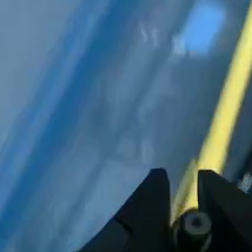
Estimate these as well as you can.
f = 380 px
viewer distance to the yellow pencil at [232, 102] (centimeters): 16.0
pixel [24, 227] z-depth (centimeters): 21.2
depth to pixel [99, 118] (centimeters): 19.6
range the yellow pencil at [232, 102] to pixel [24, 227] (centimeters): 13.1
